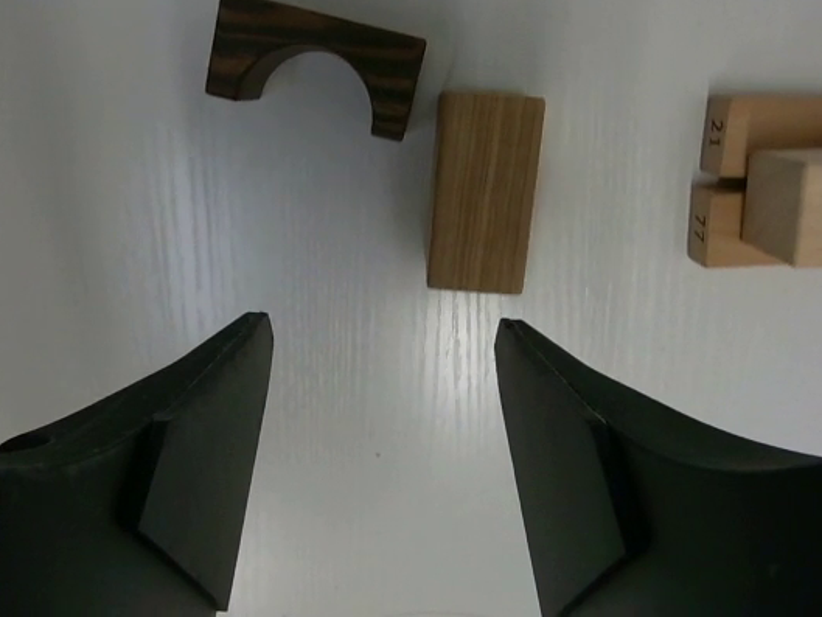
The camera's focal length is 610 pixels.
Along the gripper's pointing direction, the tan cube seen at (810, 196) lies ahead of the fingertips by 3 cm.
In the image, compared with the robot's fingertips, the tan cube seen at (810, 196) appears higher.
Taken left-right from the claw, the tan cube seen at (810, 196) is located 12 cm to the right.
